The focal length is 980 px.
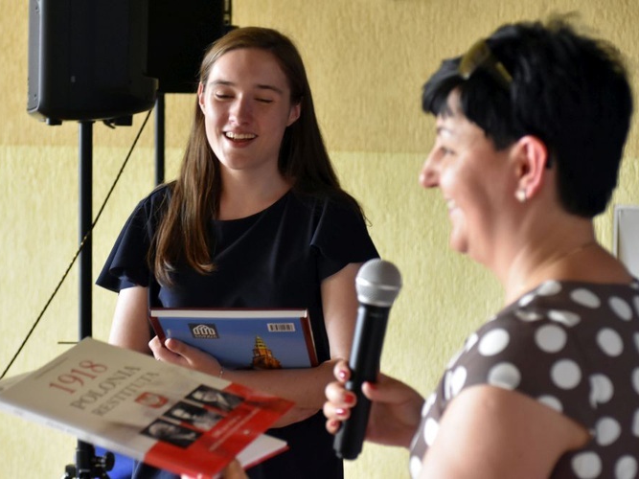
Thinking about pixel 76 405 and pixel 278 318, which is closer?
pixel 76 405

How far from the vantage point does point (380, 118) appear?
10.9ft

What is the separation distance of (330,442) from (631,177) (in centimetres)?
161

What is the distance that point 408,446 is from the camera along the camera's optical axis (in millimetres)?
1304

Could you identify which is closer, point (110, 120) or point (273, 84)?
point (273, 84)

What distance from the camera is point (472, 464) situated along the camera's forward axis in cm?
87

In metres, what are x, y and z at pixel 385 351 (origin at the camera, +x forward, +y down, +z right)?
(3.37, 0.38, 0.23)

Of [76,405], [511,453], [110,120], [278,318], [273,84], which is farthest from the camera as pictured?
[110,120]

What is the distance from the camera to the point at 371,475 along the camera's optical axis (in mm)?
3434

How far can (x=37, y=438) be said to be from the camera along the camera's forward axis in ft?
11.8

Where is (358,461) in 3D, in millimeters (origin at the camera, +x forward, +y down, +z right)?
(3449, 777, 138)

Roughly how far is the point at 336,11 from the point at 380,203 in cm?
67

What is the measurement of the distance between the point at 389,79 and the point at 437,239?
0.56 m

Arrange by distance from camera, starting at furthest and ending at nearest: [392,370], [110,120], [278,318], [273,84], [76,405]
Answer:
[392,370], [110,120], [273,84], [278,318], [76,405]

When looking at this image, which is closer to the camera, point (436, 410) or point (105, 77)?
point (436, 410)

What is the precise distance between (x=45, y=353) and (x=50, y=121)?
4.73ft

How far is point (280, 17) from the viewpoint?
3364 millimetres

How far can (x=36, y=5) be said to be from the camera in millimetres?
2331

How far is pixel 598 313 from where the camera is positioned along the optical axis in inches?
37.1

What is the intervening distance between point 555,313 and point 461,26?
2.46 metres

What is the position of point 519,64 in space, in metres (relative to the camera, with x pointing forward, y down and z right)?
(0.99, -0.18, 0.20)

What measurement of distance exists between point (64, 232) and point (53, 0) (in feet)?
4.50

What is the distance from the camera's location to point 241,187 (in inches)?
79.6
